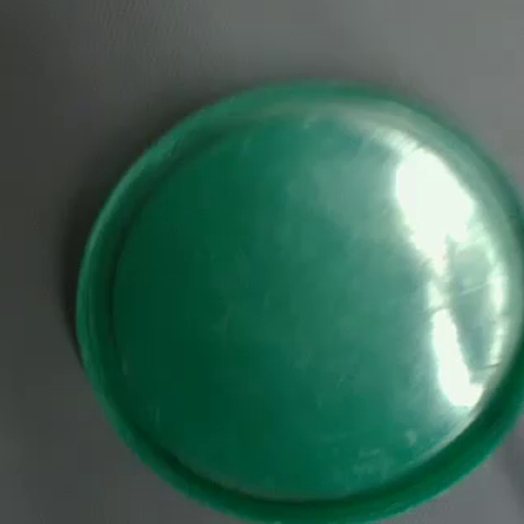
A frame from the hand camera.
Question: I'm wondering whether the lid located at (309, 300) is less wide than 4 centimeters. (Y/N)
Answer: N

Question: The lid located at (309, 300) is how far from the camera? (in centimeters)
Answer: 19.1 centimeters

